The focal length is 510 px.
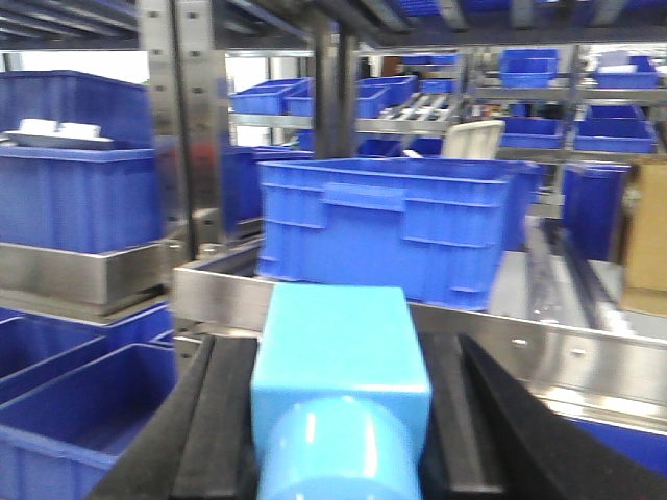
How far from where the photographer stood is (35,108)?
0.956 m

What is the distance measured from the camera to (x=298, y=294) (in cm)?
11.5

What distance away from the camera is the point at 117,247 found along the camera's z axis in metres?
0.776

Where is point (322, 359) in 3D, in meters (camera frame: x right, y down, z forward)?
(-0.002, 0.023, 0.092)

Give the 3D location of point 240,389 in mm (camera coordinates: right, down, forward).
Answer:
(-17, 28, 93)

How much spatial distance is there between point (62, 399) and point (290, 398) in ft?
4.204

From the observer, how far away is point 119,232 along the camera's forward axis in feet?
2.538

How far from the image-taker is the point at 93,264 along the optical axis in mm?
749

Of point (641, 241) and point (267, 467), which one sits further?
point (641, 241)

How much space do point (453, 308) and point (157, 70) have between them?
537mm

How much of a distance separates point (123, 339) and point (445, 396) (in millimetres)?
1481

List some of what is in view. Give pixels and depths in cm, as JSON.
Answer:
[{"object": "light blue block", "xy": [339, 339], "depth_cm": 9.9}]

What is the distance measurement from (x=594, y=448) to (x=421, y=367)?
29 millimetres

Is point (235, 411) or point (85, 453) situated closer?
point (235, 411)

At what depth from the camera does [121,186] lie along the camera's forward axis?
2.556 feet

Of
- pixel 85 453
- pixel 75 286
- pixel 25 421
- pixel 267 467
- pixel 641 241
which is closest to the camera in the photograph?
pixel 267 467

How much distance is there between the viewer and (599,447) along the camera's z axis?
75mm

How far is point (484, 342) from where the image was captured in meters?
0.611
